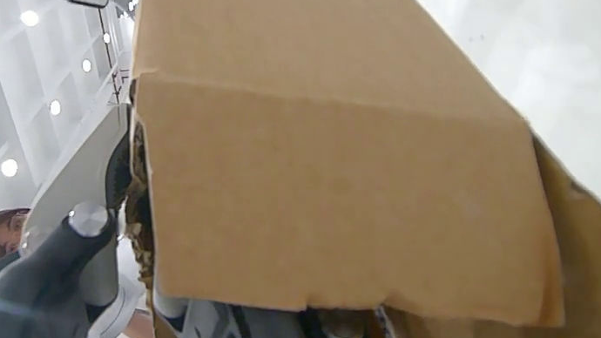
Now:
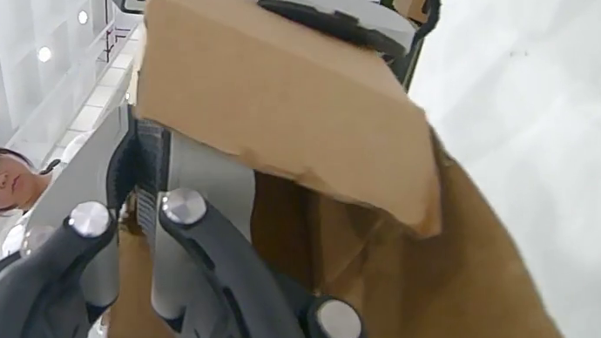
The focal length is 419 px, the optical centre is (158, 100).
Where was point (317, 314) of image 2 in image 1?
on the gripper
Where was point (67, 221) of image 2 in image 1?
on the gripper
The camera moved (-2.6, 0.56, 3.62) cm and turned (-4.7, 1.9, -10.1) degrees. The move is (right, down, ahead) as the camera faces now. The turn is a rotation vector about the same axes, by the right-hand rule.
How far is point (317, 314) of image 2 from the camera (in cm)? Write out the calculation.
Match in image 1: it moves with the camera, so can't triangulate
Estimated depth: about 7.0 cm
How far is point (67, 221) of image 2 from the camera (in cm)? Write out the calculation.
Match in image 1: it moves with the camera, so can't triangulate
Estimated depth: about 8.4 cm
